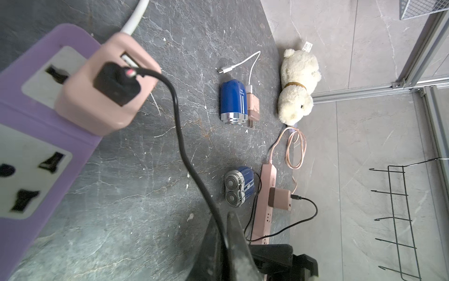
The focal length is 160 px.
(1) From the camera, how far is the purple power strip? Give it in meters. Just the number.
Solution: 0.082
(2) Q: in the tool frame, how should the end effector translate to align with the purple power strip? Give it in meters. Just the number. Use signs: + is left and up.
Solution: 0.094, 0.057
